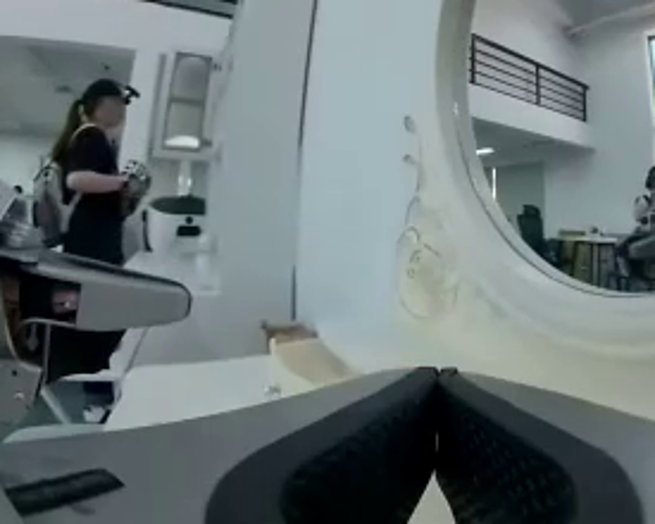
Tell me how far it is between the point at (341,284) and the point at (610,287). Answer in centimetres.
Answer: 66.6 centimetres
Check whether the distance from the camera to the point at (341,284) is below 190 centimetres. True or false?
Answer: True
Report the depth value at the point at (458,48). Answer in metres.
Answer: 0.429 metres
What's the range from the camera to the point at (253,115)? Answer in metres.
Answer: 1.136 metres
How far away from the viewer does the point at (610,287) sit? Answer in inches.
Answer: 10.2 inches
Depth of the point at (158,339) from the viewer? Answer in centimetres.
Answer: 114.9 centimetres
